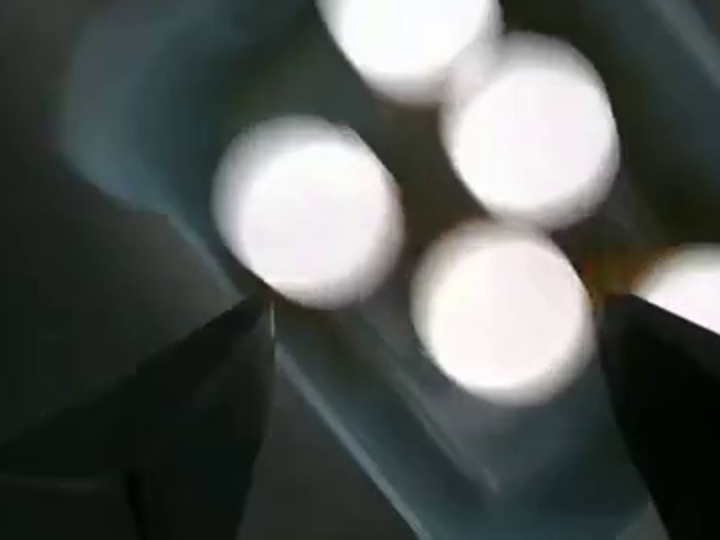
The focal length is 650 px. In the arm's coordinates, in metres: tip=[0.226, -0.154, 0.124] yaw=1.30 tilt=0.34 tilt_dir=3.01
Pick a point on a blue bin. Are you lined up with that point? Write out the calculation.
Blue bin: pixel (207, 59)
Where the gripper would land: (439, 280)
Error right in the image ≈ -0.076 m
Error up in the image ≈ 0.067 m
Image right, in the arm's axes = (cos(yaw), sin(yaw)) = (cos(1.30), sin(1.30)) = (0.267, 0.964)
Image up, in the arm's axes = (-sin(yaw), cos(yaw)) = (-0.964, 0.267)
Move = error right · image right + error up · image up = -0.076 · (0.267, 0.964) + 0.067 · (-0.964, 0.267) = (-0.085, -0.055) m
Goal = tip + move = (0.226, -0.154) + (-0.085, -0.055) = (0.141, -0.209) m
Length of the move = √((-0.085)² + (-0.055)²) = 0.101 m
Lined up (within 0.02 m)? 0.101 ≥ 0.02, so no
